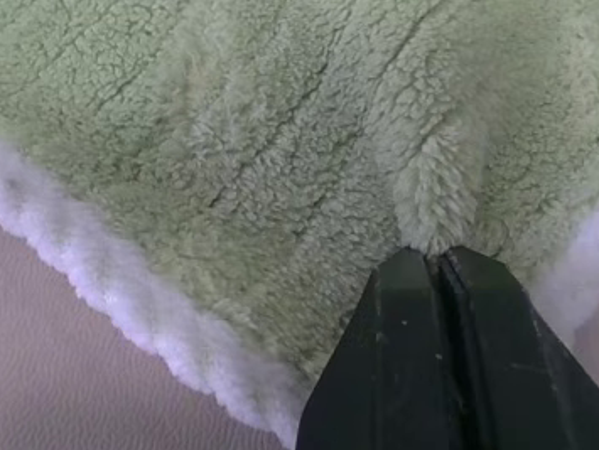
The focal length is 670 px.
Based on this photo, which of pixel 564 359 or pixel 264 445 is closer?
pixel 564 359

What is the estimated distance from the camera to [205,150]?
0.332ft

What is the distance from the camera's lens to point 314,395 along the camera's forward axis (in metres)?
0.07

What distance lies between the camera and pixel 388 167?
0.316 feet

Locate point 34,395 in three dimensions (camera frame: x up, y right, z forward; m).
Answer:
(-0.024, -0.038, 0.099)

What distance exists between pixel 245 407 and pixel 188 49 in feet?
0.18

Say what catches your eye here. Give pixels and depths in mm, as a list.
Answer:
- cloth (336, 27): 104 mm

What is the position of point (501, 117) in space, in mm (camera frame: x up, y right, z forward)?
(16, 31, 98)

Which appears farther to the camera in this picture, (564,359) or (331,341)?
(331,341)

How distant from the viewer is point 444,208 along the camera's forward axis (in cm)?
9.2

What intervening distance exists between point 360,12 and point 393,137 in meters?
0.02

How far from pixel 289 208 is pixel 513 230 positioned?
0.107ft

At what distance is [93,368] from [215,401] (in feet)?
0.06

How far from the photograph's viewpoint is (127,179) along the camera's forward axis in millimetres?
100

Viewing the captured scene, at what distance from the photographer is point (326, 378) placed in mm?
69

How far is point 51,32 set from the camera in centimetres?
11.0

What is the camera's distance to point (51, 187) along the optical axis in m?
0.10
